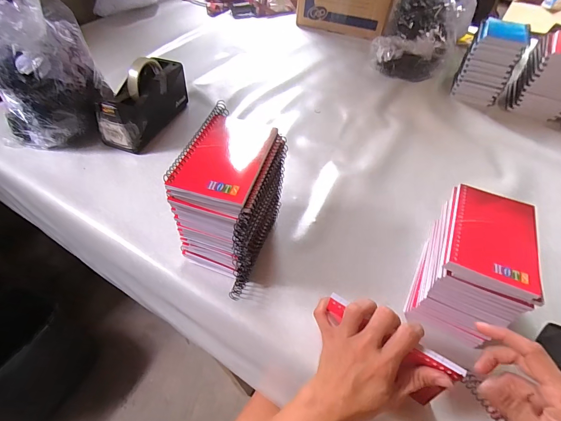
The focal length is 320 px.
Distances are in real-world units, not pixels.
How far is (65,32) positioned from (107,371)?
1.004 meters

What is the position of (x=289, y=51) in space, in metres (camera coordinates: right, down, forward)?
(0.023, -0.439, 0.886)

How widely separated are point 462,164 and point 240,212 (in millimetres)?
499

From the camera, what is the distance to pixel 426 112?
28.14 inches

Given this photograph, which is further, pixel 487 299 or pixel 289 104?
pixel 289 104

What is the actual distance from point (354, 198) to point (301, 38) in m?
0.617

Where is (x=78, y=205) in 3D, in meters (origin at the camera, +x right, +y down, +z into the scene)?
(-0.311, -0.007, 0.466)

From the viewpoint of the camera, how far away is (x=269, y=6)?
1.024 metres

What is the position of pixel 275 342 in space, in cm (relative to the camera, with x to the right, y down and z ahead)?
(-0.7, 15.8, 38.0)

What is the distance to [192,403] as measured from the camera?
0.973m

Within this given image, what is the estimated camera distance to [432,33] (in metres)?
0.775

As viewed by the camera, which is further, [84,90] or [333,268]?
[84,90]

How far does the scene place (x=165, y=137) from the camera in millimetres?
620

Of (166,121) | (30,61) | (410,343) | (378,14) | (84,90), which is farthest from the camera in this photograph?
(378,14)

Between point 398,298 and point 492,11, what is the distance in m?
2.058

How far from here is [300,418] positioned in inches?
11.95

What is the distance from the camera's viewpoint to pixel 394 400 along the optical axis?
1.012 feet

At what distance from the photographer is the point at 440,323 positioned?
389 mm

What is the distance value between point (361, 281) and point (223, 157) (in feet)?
0.831

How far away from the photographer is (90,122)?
54.4 centimetres

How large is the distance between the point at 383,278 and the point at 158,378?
2.883 feet

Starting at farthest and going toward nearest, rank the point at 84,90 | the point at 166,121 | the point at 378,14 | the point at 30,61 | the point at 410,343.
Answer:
the point at 378,14 → the point at 166,121 → the point at 84,90 → the point at 30,61 → the point at 410,343

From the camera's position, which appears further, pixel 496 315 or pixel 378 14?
pixel 378 14
